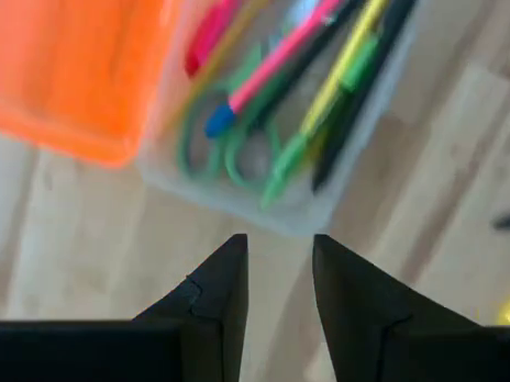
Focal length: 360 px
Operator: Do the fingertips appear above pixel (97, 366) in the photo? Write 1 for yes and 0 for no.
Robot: 1.
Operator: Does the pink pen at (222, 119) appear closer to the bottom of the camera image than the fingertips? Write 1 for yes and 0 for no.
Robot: 0.
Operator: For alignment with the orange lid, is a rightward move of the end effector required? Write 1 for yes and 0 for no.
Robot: 0
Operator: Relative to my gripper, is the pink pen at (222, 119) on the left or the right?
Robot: Left.
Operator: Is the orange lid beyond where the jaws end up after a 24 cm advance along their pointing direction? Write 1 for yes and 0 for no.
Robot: 0
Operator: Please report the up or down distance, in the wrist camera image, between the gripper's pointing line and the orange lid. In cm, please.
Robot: 5.7 cm up.
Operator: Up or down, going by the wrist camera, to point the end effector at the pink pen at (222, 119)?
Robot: Up.
